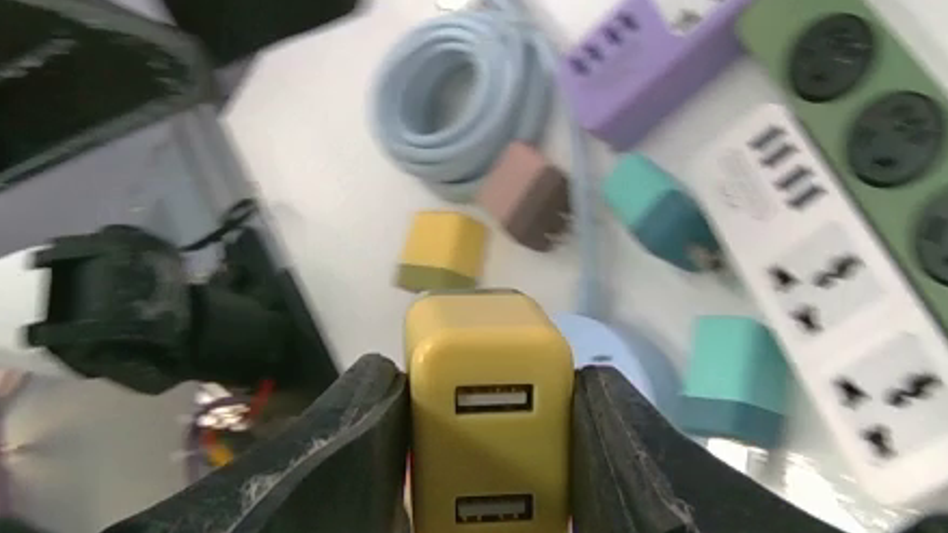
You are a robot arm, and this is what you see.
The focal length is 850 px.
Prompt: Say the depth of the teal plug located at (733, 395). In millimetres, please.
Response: 306 mm

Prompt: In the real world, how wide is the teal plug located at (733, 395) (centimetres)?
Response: 3.8 cm

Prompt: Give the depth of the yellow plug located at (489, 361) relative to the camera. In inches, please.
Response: 5.2 in

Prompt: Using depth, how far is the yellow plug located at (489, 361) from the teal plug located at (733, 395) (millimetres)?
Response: 196 mm

